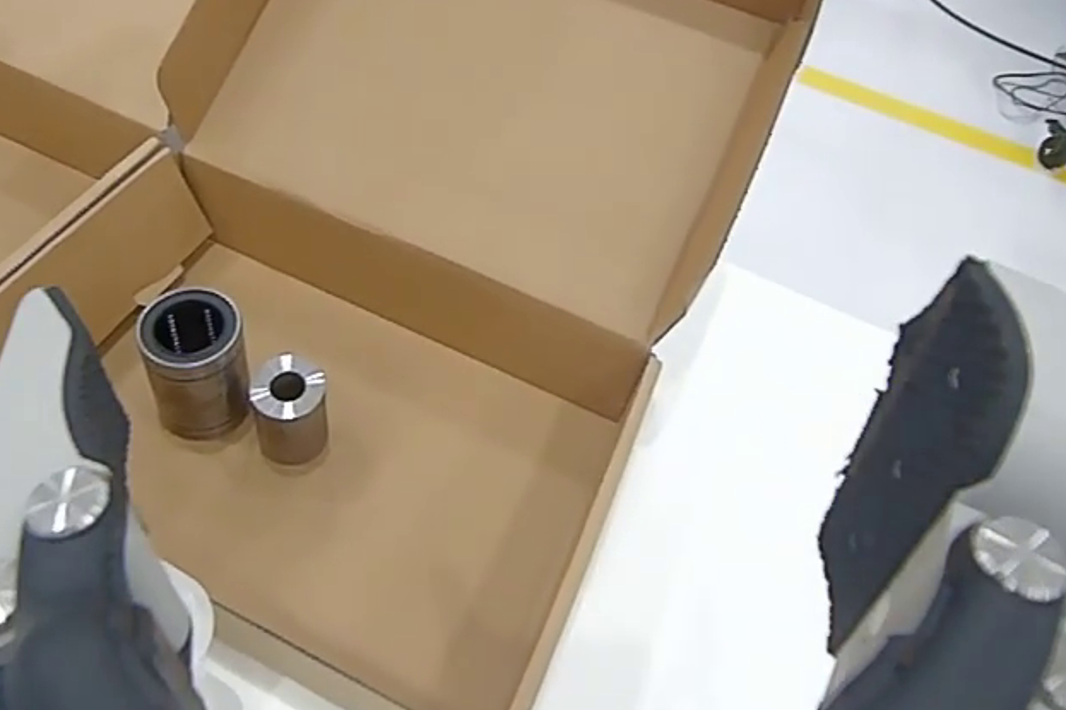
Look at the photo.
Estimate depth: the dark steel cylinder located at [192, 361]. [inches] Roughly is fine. It's about 16 in away.
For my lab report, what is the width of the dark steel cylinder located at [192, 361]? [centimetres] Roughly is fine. Probably around 5 cm.
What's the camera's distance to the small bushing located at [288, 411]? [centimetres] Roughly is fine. About 41 cm from the camera.
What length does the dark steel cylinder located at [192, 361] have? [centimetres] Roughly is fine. It's about 8 cm long.
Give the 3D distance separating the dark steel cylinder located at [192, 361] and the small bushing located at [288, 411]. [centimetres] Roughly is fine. About 5 cm.
